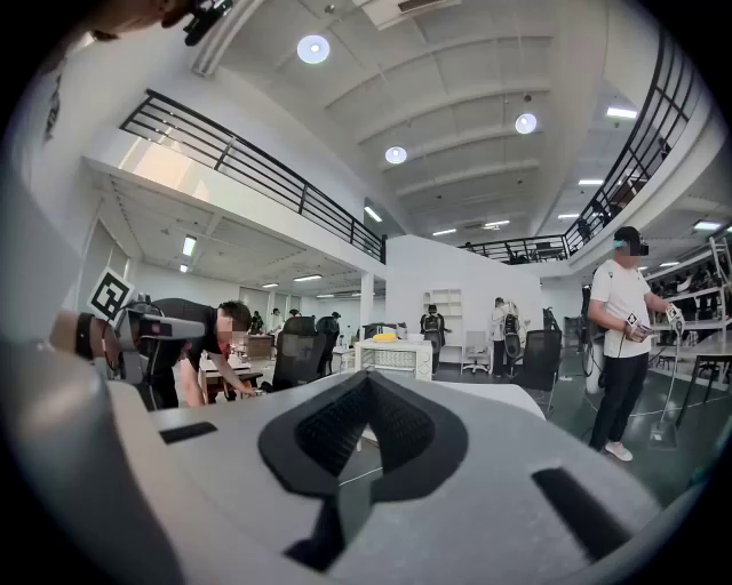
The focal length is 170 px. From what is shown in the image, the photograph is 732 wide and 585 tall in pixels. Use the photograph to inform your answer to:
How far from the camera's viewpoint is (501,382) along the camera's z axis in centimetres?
235.4

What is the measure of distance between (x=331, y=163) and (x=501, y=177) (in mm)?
5101

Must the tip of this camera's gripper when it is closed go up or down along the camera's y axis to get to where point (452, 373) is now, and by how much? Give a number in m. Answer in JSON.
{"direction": "down", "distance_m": 1.760}

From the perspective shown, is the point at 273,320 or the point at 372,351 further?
the point at 273,320

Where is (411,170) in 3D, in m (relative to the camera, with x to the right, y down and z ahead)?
(1.407, -3.672, 4.691)

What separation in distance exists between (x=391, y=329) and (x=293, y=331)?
247.4cm

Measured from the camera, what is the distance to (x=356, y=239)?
4.39m

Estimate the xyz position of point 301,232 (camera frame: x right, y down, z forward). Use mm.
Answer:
(-1115, -946, 2767)

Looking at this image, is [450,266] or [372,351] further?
[450,266]

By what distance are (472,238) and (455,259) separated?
2247mm

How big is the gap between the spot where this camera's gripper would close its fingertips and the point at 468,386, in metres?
1.11

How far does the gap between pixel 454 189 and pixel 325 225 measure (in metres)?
4.54

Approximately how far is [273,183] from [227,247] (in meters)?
1.85

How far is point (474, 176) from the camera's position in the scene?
4.18 m

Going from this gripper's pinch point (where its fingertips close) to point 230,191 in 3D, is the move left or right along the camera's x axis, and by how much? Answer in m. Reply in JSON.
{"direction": "left", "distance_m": 1.799}

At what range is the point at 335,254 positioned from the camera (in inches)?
136.23

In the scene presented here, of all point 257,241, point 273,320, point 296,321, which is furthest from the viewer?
point 273,320

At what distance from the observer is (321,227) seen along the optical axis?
3153 millimetres

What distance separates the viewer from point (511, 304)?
294.9 centimetres

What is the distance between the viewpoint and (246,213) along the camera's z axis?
1.98 meters

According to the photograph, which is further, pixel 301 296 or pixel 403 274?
pixel 301 296

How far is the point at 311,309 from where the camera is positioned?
607.0cm

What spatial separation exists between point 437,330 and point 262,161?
4.46 meters

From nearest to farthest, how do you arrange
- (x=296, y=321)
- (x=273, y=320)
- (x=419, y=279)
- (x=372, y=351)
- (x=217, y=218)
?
(x=372, y=351) < (x=296, y=321) < (x=217, y=218) < (x=419, y=279) < (x=273, y=320)

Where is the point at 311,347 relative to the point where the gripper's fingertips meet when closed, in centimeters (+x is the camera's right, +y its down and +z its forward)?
(-48.9, 49.7, 136.3)

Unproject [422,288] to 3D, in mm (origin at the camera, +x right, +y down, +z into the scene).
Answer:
(1481, 27, 4386)

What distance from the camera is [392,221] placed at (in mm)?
5960
